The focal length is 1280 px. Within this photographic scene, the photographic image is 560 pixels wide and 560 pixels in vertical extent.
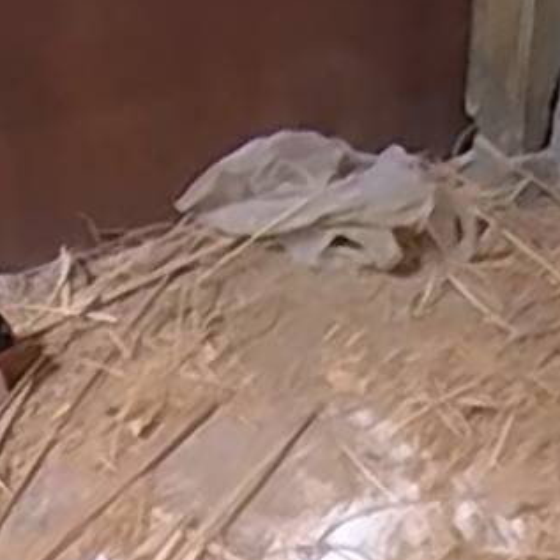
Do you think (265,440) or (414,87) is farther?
(414,87)

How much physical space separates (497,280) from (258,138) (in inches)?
11.36

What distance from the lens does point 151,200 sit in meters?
1.343

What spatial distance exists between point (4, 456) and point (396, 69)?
1.875 feet

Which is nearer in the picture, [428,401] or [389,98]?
[428,401]

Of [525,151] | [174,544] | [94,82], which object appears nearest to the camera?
[174,544]

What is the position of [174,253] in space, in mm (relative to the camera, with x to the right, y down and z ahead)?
(-112, -29, 1365)

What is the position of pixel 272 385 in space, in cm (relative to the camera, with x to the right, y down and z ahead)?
(-0.6, 10.0, 122.3)

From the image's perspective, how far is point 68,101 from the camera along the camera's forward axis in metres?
1.268

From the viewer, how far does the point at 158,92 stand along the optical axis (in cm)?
129.6

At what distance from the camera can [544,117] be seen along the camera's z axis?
4.499ft

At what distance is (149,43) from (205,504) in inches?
18.00

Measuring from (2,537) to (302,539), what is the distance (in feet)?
0.835

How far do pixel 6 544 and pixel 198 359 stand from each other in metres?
0.254

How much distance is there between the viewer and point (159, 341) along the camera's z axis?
1.263m

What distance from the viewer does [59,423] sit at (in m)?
1.196

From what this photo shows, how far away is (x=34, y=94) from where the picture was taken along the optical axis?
4.102ft

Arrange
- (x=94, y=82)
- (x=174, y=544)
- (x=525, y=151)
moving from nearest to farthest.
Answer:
1. (x=174, y=544)
2. (x=94, y=82)
3. (x=525, y=151)

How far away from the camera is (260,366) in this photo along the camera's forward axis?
1.243 m

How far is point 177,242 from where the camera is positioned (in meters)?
1.366

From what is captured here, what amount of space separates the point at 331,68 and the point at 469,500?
1.581 ft

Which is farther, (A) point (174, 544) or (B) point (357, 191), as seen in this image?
(B) point (357, 191)

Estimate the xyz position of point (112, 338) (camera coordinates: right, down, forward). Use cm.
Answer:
(-16.4, 5.7, 126.8)
